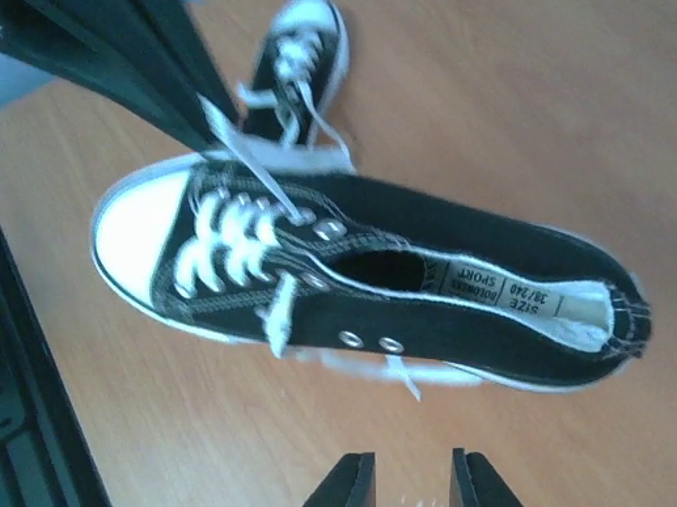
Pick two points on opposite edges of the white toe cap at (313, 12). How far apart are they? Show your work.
Actual size ≈ 5.8 cm
Opposite edges: (279, 12), (334, 13)
Size in pixels = √((334 − 279)² + (13 − 12)²) = 55 px
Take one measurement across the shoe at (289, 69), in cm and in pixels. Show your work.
Actual size ≈ 8.6 cm
Opposite edges: (257, 67), (346, 73)
Size in pixels = √((346 − 257)² + (73 − 67)²) = 89 px
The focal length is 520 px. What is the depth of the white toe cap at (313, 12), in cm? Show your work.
Distance = focal length × actual size / size in pixels = 520 × 5.8 / 55 = 54.8 cm
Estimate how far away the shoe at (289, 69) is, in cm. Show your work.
Distance = focal length × actual size / size in pixels = 520 × 8.6 / 89 = 50.2 cm
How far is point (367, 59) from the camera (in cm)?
53.1
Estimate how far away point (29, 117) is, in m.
0.55
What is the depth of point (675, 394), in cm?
37.5
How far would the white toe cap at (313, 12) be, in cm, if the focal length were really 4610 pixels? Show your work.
Distance = focal length × actual size / size in pixels = 4610 × 5.8 / 55 = 486.1 cm
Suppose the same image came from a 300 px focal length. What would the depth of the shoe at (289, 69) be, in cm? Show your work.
Distance = focal length × actual size / size in pixels = 300 × 8.6 / 89 = 29.0 cm
